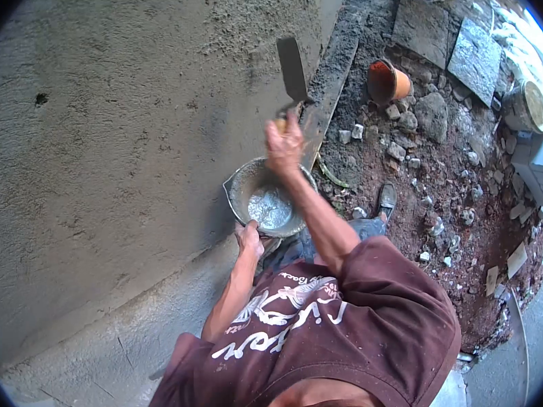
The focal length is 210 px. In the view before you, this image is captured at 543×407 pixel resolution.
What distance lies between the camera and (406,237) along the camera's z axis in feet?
3.86

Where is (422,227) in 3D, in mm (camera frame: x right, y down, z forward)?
(993, 156, 1120)

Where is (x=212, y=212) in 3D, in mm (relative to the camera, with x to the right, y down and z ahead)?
(-196, 28, 679)

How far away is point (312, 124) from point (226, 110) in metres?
0.75

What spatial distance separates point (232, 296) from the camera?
1.413 feet

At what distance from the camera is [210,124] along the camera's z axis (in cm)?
47.1

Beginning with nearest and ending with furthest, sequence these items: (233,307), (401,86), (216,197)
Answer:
(233,307) < (216,197) < (401,86)

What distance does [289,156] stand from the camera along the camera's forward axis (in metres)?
0.40

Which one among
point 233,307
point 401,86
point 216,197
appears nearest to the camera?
point 233,307

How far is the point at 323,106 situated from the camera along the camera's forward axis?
1082 mm

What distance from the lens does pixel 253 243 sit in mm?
510

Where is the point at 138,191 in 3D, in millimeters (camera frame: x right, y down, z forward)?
(-264, -25, 356)

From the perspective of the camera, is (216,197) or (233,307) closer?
(233,307)

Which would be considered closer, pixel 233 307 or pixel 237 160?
pixel 233 307

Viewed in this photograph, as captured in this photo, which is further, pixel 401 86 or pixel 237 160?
pixel 401 86

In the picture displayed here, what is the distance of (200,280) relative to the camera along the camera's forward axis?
92.1 centimetres

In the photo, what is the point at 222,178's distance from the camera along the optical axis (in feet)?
2.09

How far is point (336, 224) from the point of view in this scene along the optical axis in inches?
15.04

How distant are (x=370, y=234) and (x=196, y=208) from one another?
63.1 cm

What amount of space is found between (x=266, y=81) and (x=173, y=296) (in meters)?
0.86

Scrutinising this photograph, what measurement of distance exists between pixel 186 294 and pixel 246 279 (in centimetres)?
54.3

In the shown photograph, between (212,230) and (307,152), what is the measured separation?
0.71 metres

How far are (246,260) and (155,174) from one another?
11.33 inches
